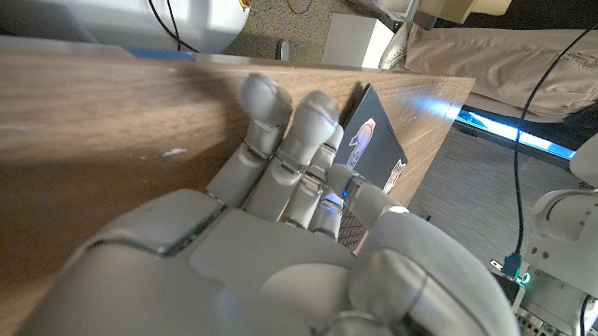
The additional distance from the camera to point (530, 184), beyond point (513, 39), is 46.1 cm.
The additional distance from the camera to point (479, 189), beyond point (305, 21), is 68.7 cm.
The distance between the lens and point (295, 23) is 85.4 cm.
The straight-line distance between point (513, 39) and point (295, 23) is 88.1 cm.
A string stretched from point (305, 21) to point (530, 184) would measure 161.4 cm.
